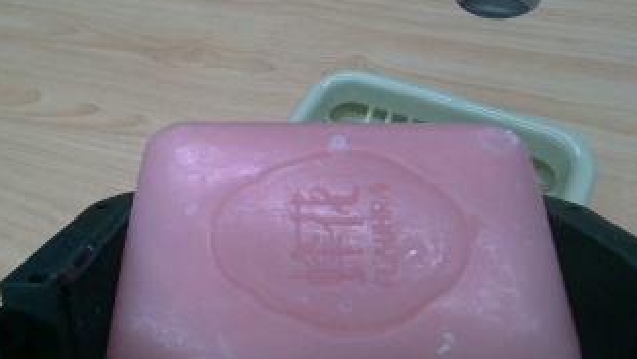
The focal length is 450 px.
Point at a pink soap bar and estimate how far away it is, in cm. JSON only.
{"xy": [343, 265], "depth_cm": 7.3}
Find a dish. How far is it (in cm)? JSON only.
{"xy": [568, 152], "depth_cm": 17.0}
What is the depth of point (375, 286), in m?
0.072
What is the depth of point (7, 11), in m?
0.350
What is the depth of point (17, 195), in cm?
24.5
